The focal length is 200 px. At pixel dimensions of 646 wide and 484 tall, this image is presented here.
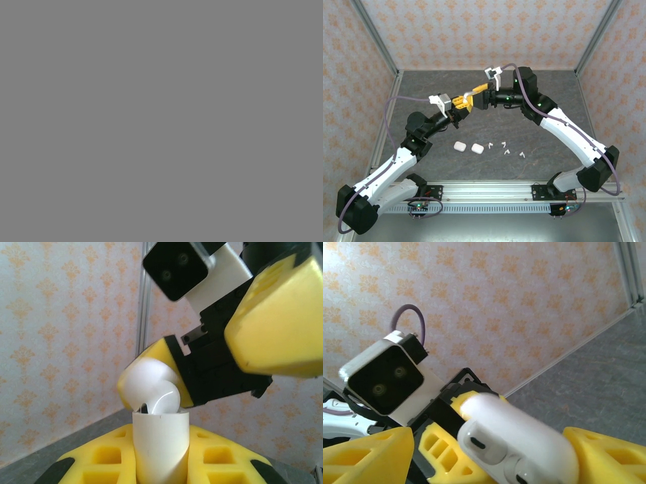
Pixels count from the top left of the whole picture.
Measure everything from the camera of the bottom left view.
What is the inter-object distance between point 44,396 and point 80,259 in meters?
0.44

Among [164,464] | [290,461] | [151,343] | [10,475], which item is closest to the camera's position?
[164,464]

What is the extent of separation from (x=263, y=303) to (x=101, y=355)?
74.5 centimetres

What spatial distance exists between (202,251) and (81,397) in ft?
2.27

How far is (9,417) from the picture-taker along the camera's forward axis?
528 millimetres

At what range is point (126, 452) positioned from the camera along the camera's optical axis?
2.54 inches

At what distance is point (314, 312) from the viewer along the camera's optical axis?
0.06 m

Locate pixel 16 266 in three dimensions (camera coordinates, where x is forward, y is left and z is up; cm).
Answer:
(47.8, 34.8, 23.5)

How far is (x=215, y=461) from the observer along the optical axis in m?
0.07

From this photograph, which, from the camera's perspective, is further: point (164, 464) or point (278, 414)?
point (278, 414)

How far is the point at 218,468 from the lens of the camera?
2.22 inches

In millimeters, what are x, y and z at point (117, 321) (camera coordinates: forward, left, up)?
(795, 165, 171)

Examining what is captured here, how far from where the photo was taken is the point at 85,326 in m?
0.68

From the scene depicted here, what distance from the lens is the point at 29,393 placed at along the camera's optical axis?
1.838ft

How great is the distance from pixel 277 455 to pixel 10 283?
952 millimetres

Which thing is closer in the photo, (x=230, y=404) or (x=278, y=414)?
(x=278, y=414)

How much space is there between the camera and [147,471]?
6.2cm

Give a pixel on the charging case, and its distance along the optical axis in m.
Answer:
(160, 448), 0.062 m
